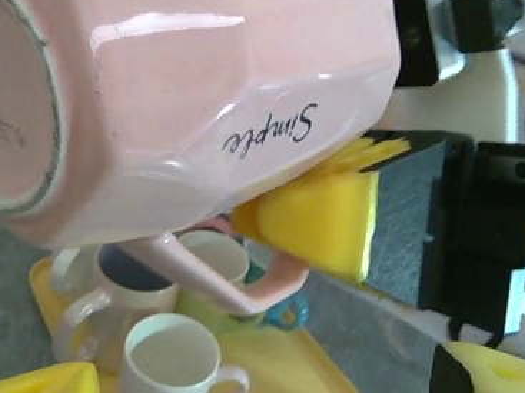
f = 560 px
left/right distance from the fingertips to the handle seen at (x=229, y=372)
2.9cm left

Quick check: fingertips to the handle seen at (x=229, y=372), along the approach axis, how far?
29.5cm

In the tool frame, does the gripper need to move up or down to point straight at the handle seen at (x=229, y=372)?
down

